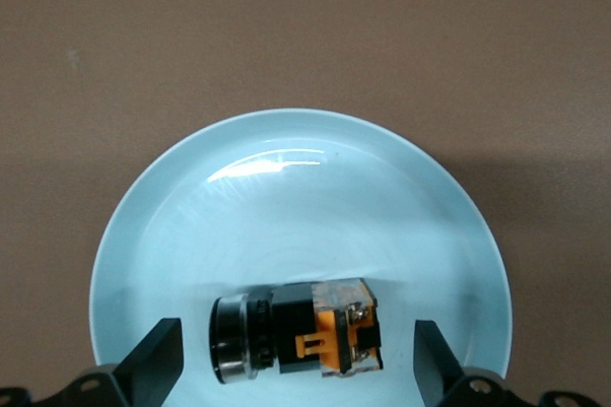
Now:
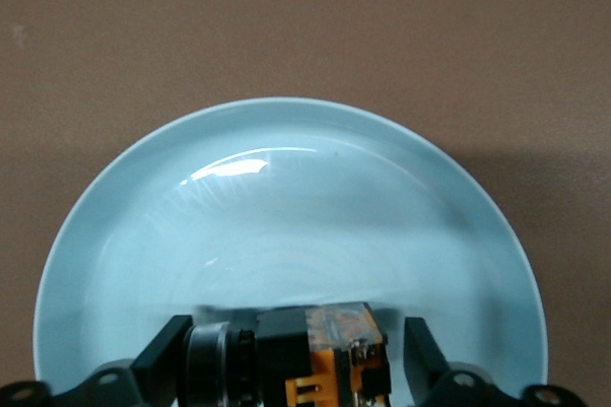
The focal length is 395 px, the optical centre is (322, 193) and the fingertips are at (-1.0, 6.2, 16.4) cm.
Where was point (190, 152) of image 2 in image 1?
[214, 154]
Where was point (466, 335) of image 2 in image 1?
[447, 305]
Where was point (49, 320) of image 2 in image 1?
[101, 297]
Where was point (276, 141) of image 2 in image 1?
[287, 144]
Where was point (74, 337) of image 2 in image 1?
[120, 310]
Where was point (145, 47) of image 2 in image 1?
[176, 66]
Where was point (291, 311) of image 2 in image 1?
[300, 285]
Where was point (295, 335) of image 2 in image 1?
[302, 301]
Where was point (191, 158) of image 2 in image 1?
[215, 159]
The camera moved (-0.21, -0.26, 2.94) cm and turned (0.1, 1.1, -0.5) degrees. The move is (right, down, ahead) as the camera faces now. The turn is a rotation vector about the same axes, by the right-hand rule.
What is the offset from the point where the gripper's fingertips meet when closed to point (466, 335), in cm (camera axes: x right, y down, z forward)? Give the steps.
Same point in image 1: (447, 305)
Lens distortion: small
Corrected for the turn = (447, 305) rotated by (-0.1, -1.1, 0.5) degrees = (438, 306)
Disparity in y = 306 - 335 = -29 px
Pixels from centre = 306 - 193 = 113 px
Depth = (focal length · move down - pixels from centre · move ahead) / disparity = (395 · (-0.26) - 113 · 2.94) / (-29) = (-102.7 - 332.22) / (-29) = -434.92 / (-29) = 15.0 cm
Right of the camera = (x - centre x) · depth / focal length = (466 - 322) · 15.0 / 395 = 5.5 cm
Down from the camera = (y - centre y) · depth / focal length = (335 - 193) · 15.0 / 395 = 5.4 cm
Offset = (right, down, depth) - fingertips = (5.5, 5.4, 15.0) - (-1.0, 6.2, 16.4) = (6.5, -0.8, -1.4) cm
Between the fingers? no
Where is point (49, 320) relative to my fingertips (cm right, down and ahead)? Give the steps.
Same point in image 1: (101, 297)
Lens distortion: small
Corrected for the turn = (101, 297) rotated by (-0.1, -1.1, 0.5) degrees = (90, 297)
Disparity in x = 90 - 49 = 41 px
Pixels from centre = 90 - 322 = -232 px
Depth = (focal length · move right - pixels from centre · move ahead) / disparity = (395 · (-0.21) - (-232) · 2.94) / 41 = (-82.95 - (-682.08)) / 41 = 599.13 / 41 = 14.6 cm
Right of the camera ≈ -10.3 cm
Down from the camera ≈ 4.8 cm
Offset = (right, down, depth) - fingertips = (-10.3, 4.8, 14.6) - (-1.0, 6.2, 16.4) = (-9.3, -1.4, -1.8) cm
Between the fingers? no
